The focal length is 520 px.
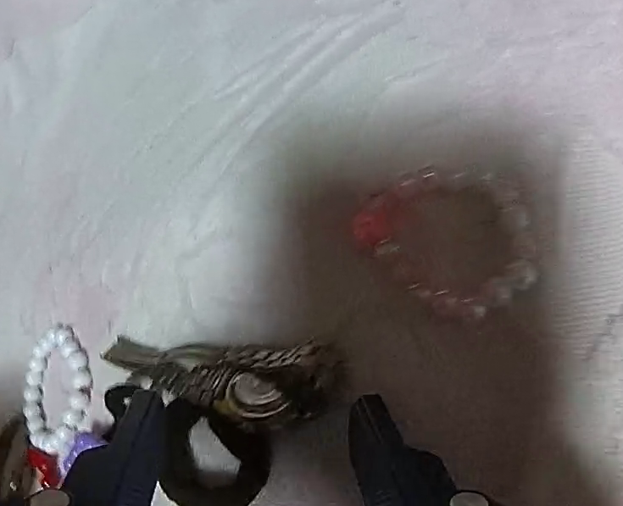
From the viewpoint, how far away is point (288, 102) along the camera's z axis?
0.192 m

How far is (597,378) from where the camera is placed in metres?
0.111

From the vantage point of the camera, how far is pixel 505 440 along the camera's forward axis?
4.64 inches

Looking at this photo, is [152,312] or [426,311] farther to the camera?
[152,312]

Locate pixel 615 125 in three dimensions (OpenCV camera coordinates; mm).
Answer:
(86, -36, 125)

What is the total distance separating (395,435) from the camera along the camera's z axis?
9.9cm

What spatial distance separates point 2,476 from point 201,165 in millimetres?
220

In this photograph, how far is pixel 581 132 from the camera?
13.0 centimetres

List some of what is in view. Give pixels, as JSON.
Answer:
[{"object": "black ring", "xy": [215, 475]}]

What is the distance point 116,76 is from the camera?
0.296m

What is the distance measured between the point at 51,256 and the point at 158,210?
9.8 cm

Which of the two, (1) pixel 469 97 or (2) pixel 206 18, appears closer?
(1) pixel 469 97

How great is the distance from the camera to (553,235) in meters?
0.126

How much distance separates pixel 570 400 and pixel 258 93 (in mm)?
160

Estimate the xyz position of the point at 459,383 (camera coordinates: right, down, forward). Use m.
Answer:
(0.039, 0.033, 0.129)

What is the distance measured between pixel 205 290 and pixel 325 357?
0.193 ft

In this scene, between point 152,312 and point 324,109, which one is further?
point 152,312

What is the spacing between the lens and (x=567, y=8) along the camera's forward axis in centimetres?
14.0
